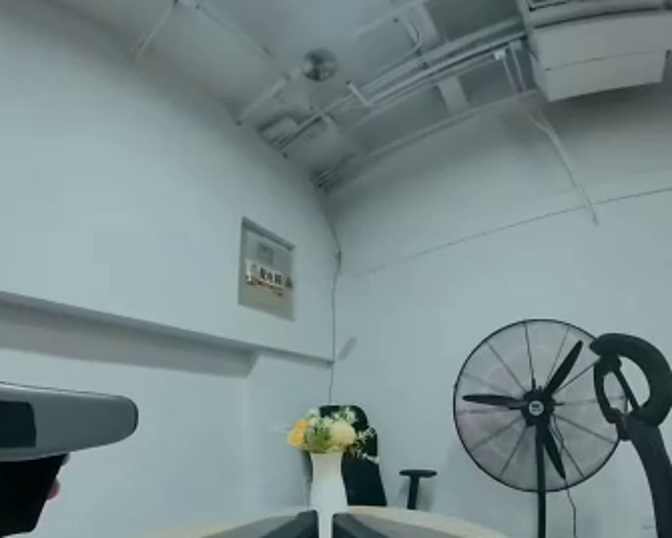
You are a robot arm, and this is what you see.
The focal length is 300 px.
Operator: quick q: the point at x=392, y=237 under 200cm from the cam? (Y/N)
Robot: N.
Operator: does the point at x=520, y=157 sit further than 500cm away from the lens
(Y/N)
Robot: N.
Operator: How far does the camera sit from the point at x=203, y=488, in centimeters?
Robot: Around 114.0cm.
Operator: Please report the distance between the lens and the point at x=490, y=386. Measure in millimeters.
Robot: Around 1325mm.
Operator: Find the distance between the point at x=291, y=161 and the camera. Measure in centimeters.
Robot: Around 258.4cm.
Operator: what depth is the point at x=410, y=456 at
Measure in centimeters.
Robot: Around 167.2cm.
